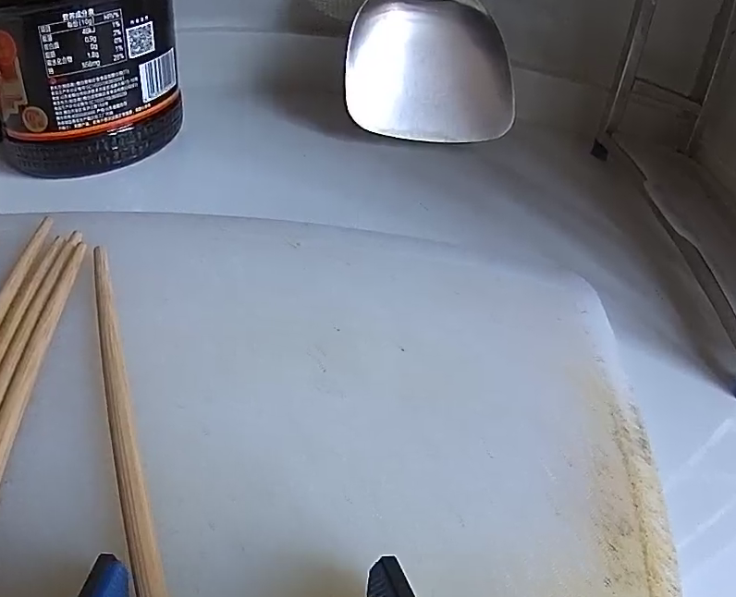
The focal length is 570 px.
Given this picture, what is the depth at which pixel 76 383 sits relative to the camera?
14.6 cm

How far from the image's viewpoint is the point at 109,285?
178 millimetres

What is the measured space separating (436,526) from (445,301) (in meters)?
0.085

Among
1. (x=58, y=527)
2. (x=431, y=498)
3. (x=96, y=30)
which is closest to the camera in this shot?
(x=58, y=527)

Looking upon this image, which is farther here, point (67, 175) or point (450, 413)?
point (67, 175)

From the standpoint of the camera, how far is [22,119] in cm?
23.4

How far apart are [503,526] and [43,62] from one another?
0.844 feet

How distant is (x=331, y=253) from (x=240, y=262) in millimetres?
33

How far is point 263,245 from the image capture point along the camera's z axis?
204mm

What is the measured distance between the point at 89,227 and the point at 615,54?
1.160 feet

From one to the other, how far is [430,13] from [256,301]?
0.648 ft

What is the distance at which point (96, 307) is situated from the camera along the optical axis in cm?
17.0

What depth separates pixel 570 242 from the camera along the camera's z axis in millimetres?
274

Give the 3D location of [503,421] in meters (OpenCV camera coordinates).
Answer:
(0.041, 0.034, 0.163)

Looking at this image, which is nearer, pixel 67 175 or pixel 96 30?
pixel 96 30

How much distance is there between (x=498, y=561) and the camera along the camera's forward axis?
12.9 cm

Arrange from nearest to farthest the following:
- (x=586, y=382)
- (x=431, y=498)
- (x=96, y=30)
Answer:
1. (x=431, y=498)
2. (x=586, y=382)
3. (x=96, y=30)

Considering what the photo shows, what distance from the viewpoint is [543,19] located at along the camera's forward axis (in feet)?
1.120

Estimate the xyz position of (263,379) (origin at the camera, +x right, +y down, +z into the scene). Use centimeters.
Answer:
(-3.0, 2.3, 15.9)

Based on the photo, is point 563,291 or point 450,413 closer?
point 450,413

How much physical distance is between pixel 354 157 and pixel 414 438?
0.606ft

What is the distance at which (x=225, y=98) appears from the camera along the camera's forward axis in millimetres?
342

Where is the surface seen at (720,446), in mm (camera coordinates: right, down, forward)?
(145, 47, 193)
